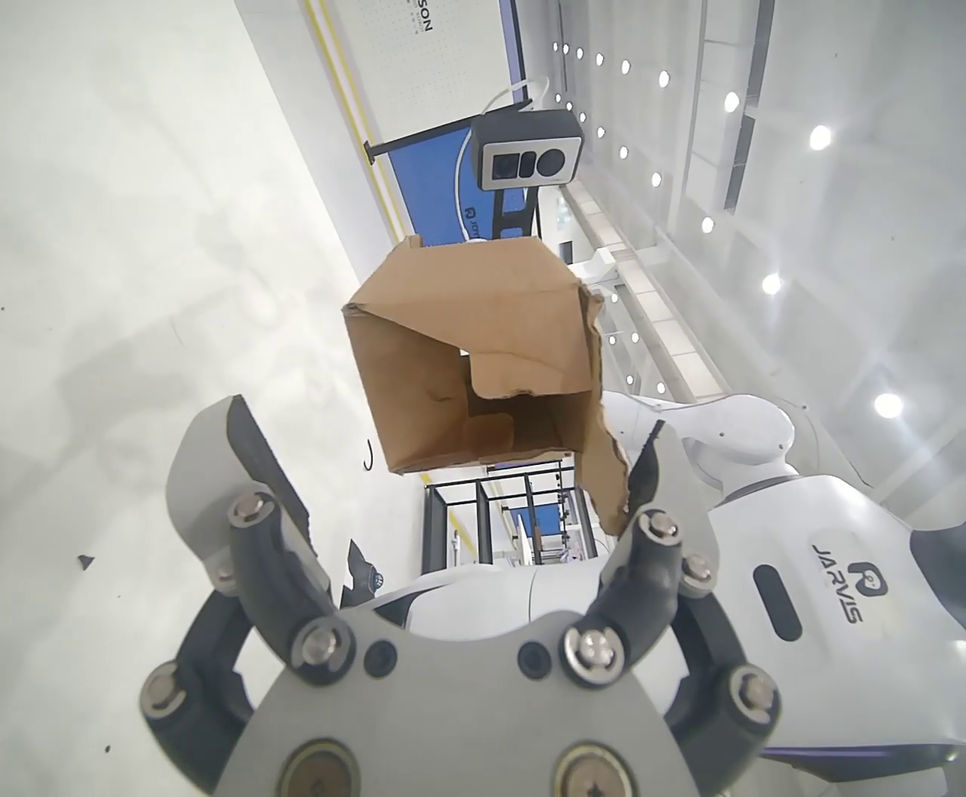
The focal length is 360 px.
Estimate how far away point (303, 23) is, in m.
1.855
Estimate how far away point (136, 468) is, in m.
0.204
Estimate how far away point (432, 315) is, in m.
0.122
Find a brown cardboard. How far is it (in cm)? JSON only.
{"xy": [558, 410], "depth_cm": 16.0}
